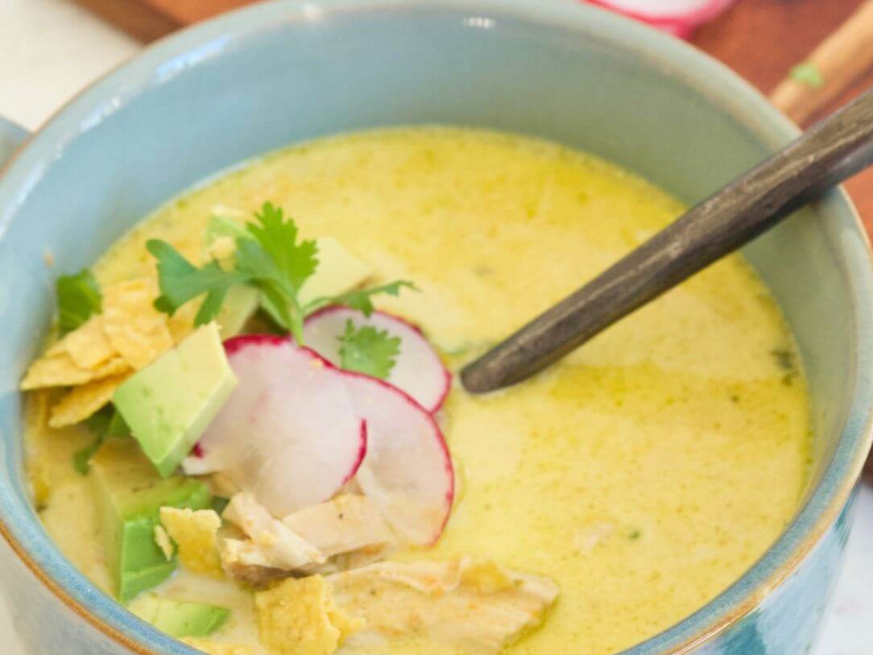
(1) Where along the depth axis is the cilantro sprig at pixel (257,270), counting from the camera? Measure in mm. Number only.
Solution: 419
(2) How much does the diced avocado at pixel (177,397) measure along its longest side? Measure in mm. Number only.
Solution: 21
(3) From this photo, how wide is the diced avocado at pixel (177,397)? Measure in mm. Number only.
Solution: 13
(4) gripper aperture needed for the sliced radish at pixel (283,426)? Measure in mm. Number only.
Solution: 27
